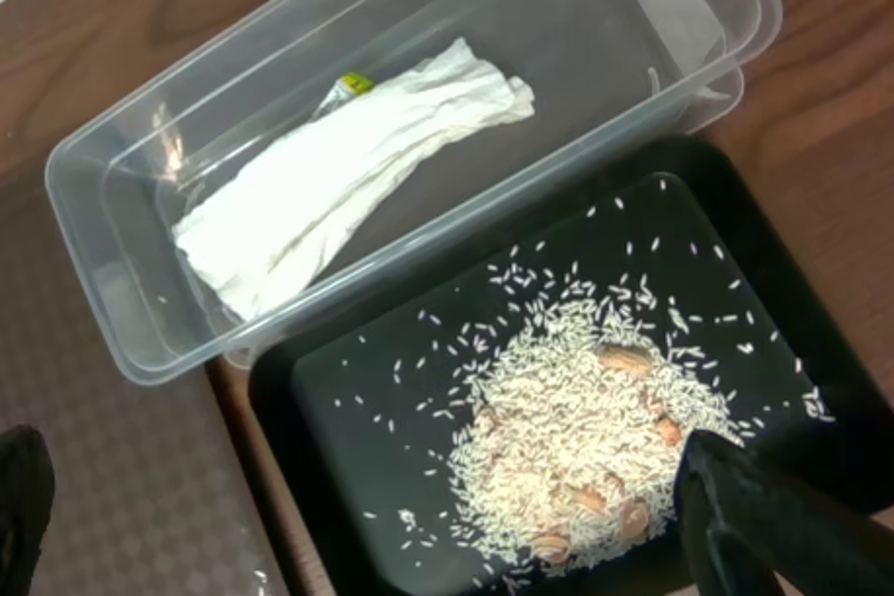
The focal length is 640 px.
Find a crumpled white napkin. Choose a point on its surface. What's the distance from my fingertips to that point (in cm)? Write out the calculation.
Where the fingertips would meet: pixel (354, 486), depth ≈ 9.5 cm
Crumpled white napkin: pixel (342, 169), depth ≈ 34.0 cm
Forward = object depth − fingertip depth = 34.0 − 9.5 = 24.5 cm
Right of the fingertips ≈ -0.7 cm
Down from the fingertips ≈ -8.0 cm
Distance = √(forward² + right² + down²) = √(24.5² + (-0.7)² + (-8.0)²) = 25.8 cm
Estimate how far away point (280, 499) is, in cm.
37.3
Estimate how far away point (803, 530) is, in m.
0.07
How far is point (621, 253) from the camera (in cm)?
33.8
